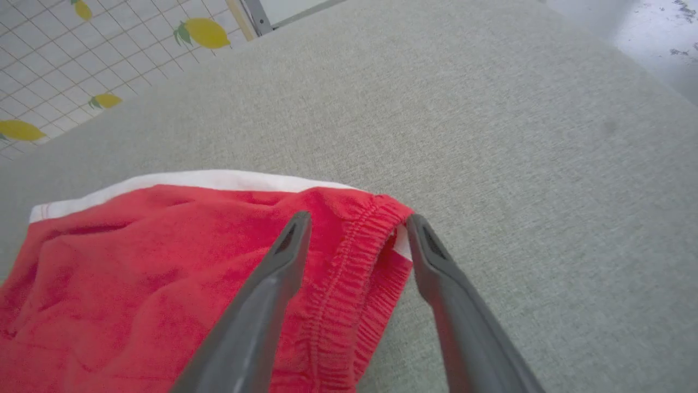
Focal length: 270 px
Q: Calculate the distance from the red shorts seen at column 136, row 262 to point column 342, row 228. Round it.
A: 12 cm
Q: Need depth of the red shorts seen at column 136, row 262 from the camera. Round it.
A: 14 cm
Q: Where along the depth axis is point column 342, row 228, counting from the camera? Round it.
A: 12 cm
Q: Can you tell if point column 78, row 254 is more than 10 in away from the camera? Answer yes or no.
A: No
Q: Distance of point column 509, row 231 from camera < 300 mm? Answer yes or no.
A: Yes
